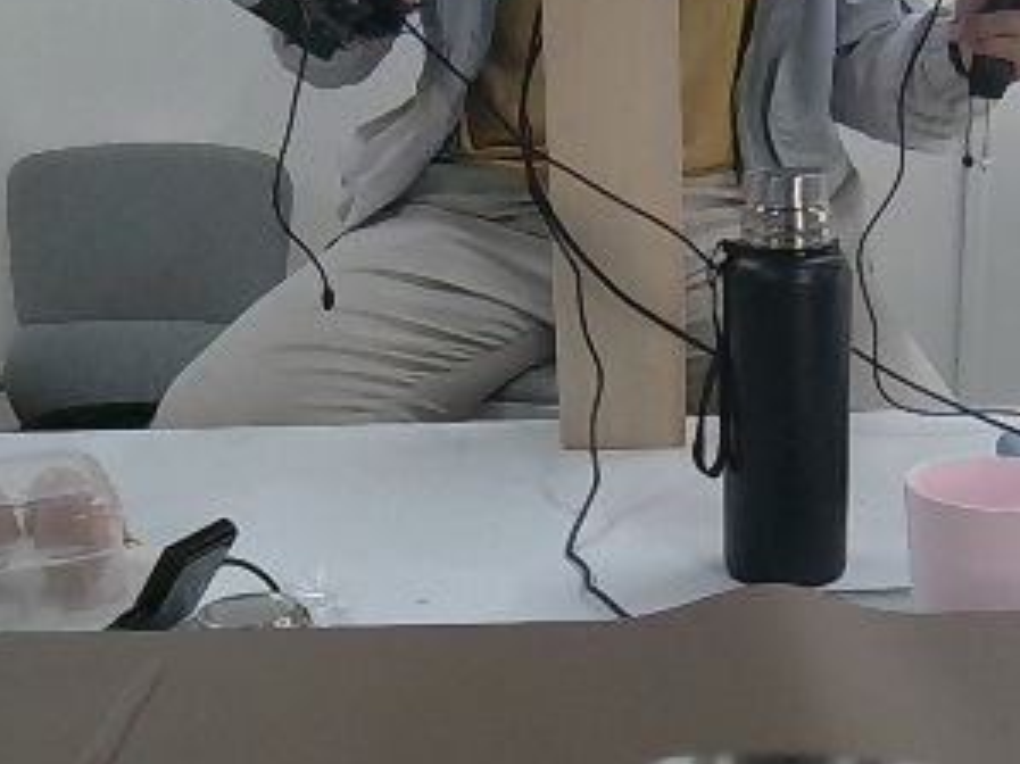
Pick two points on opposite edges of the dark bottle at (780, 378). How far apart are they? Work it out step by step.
Physical size ≈ 6.9 cm
Opposite edges: (721, 378), (847, 378)
Size in the image = 847 − 721 = 126 px
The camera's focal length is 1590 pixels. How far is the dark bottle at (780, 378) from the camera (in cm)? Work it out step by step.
Depth = focal length × physical size / size in the image = 1590 × 6.9 / 126 = 87.1 cm
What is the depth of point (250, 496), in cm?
108.3
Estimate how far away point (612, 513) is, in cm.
103.3
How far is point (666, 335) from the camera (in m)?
1.152
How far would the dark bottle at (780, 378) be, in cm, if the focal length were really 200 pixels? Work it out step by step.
Depth = focal length × physical size / size in the image = 200 × 6.9 / 126 = 11.0 cm
